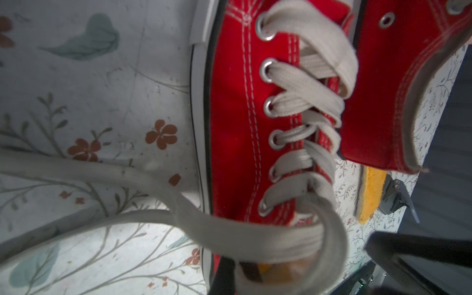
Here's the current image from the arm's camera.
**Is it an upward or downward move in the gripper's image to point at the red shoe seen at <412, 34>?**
Nudge it up.

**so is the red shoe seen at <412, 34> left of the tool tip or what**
no

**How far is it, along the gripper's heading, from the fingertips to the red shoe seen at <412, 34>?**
Something like 6 cm.

